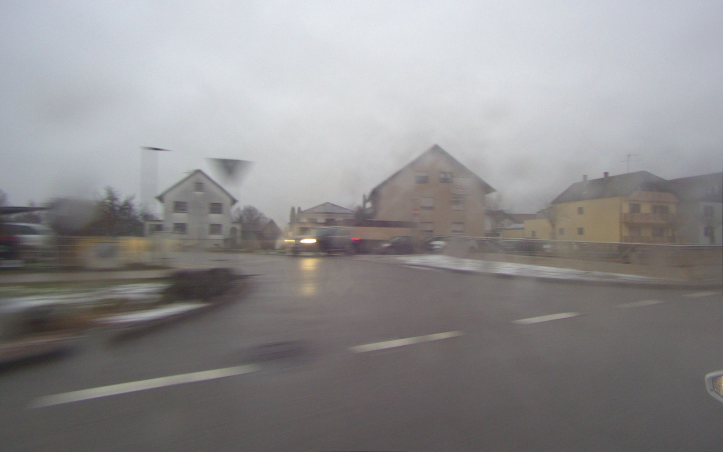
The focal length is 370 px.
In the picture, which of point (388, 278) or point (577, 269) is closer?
point (388, 278)

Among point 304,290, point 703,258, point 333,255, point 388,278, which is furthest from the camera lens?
point 333,255

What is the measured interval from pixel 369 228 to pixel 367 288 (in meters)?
22.6

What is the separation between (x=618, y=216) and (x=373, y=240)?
35619 millimetres

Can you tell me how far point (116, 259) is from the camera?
41.3ft

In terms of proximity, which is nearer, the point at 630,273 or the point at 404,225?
the point at 630,273

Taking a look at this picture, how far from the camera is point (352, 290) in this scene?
27.2ft

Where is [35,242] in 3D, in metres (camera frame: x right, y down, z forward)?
(-12.87, 0.52, 14.53)

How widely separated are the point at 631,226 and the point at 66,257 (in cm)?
5649

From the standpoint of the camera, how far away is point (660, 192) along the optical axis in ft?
158

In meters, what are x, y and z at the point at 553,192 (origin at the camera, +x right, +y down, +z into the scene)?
(15.13, -2.76, 29.60)

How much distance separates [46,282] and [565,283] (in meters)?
12.9

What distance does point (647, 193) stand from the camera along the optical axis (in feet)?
156

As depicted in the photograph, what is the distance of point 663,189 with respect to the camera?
4870cm

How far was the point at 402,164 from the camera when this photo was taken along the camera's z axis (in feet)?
133

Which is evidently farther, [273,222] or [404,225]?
[273,222]

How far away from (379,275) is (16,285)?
840cm

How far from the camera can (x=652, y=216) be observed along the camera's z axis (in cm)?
4637

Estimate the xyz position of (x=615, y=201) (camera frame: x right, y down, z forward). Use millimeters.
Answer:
(31839, -3349, 47009)

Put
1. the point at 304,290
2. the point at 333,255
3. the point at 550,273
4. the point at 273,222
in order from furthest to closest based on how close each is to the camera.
the point at 273,222 > the point at 333,255 > the point at 550,273 > the point at 304,290

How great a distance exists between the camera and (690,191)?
5057 centimetres

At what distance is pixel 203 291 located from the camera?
22.9 ft

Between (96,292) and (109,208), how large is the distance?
8739mm
